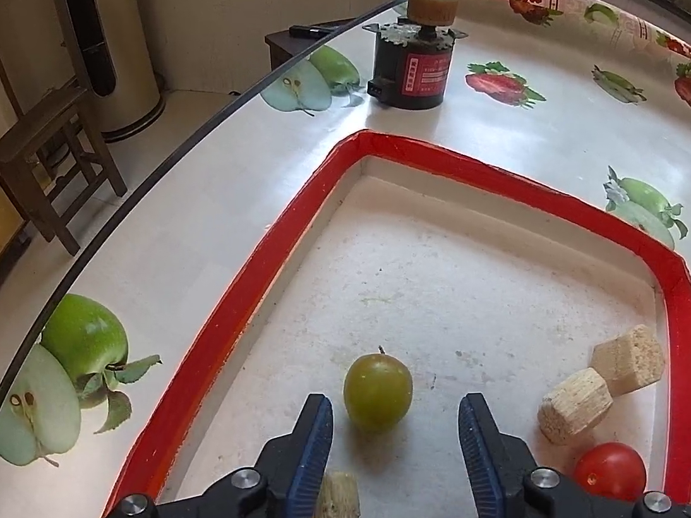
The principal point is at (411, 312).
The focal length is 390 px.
- What is the position of the roller in inches, measured from the camera along the axes x right, y down, z forward?
= (0.5, -6.6, 9.1)
- What is the camera-relative position of the green plum, in inches, with the axes x right, y down, z forward?
= (-0.2, 1.2, 5.2)
